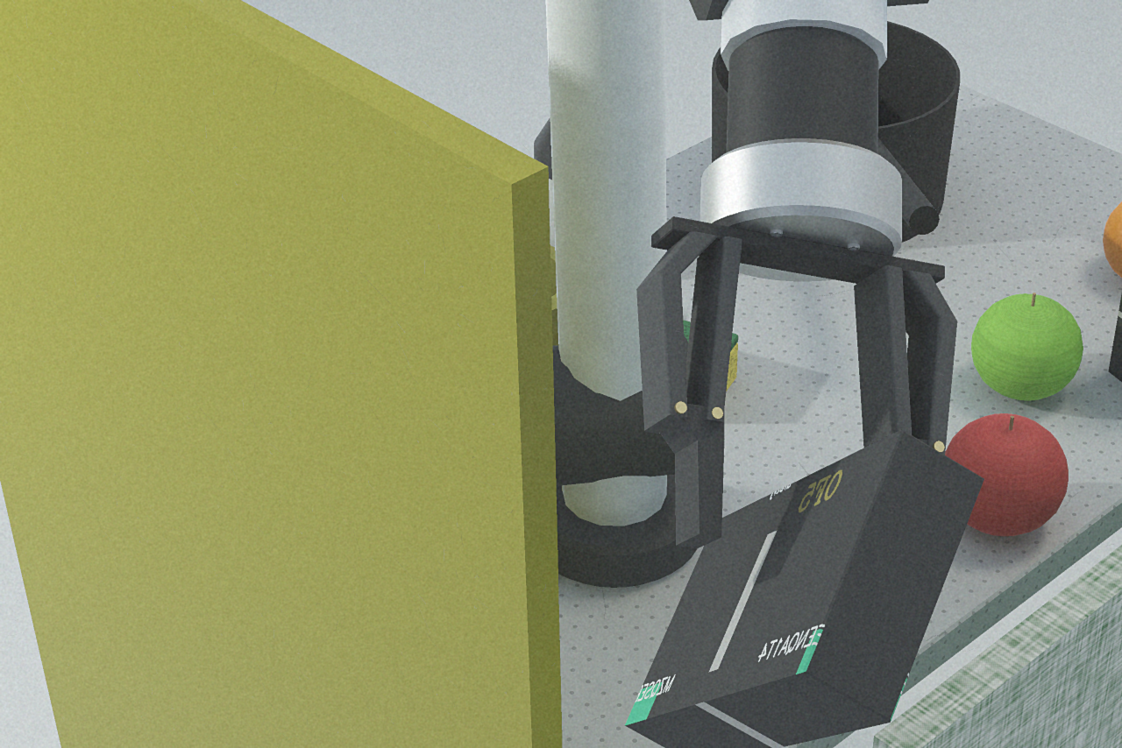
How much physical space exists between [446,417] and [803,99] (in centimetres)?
23.0

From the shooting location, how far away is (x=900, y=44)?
1747mm

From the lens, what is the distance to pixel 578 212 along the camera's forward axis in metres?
1.235

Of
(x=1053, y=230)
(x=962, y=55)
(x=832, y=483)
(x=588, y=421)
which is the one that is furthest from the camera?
(x=962, y=55)

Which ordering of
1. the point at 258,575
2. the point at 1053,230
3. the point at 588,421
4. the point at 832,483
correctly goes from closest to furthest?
1. the point at 832,483
2. the point at 258,575
3. the point at 588,421
4. the point at 1053,230

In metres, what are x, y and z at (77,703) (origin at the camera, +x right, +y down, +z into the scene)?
(-0.358, 0.244, 1.535)

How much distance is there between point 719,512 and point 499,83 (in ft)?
8.824

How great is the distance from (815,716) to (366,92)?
1.108 ft

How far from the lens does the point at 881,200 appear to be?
0.818 m

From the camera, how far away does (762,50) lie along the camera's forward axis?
0.843 meters

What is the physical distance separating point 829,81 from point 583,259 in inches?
16.93

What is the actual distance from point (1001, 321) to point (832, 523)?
75.8 centimetres

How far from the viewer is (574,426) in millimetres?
1289

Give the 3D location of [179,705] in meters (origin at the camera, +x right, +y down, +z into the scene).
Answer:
(-0.253, 0.219, 1.372)

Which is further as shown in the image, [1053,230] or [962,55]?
[962,55]

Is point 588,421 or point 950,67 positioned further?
point 950,67

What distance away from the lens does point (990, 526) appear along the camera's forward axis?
135.8 centimetres

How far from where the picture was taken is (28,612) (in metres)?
2.403

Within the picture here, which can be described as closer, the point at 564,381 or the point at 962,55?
the point at 564,381

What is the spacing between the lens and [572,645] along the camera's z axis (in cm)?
131.0

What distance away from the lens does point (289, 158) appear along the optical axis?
3.134ft

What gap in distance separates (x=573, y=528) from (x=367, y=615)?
275 mm

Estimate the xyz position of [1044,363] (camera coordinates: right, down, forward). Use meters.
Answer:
(0.341, -0.008, 1.462)
